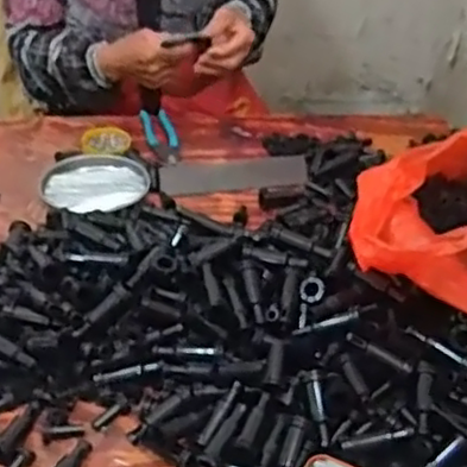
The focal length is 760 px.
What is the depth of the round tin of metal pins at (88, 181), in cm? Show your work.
Edges: (40, 183), (151, 186)
True span ≈ 14.1 cm
Apparent span = √((151 − 40)² + (186 − 183)²) = 111 px
Depth = focal length × true span ÷ apparent span = 760 × 14.1 ÷ 111 = 96.5 cm
